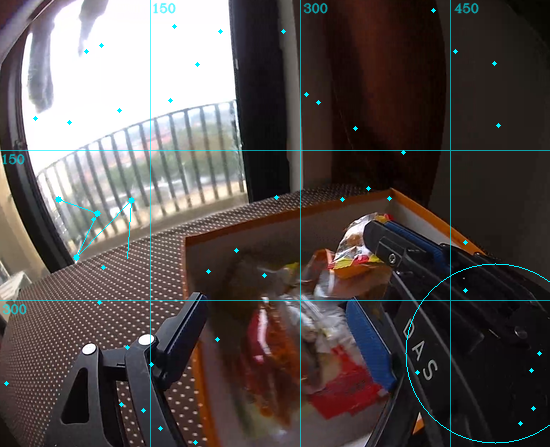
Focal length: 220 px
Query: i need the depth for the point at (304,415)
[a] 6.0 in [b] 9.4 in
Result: [a] 6.0 in
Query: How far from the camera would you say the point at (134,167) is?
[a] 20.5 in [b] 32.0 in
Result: [a] 20.5 in
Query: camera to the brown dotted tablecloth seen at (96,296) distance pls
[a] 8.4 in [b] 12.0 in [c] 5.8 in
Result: [b] 12.0 in
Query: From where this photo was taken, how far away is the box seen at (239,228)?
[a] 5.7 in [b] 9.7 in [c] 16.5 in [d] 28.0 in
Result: [b] 9.7 in
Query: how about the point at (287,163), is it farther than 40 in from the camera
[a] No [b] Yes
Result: [a] No
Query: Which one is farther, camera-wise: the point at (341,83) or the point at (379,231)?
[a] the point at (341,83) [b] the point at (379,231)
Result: [a] the point at (341,83)
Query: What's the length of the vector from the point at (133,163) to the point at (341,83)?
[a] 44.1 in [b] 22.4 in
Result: [b] 22.4 in
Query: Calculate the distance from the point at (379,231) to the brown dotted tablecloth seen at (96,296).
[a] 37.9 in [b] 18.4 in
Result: [b] 18.4 in
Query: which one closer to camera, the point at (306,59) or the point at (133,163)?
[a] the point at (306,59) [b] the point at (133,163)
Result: [a] the point at (306,59)
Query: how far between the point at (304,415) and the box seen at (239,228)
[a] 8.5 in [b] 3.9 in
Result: [a] 8.5 in
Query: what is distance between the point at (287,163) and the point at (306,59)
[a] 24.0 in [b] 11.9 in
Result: [b] 11.9 in
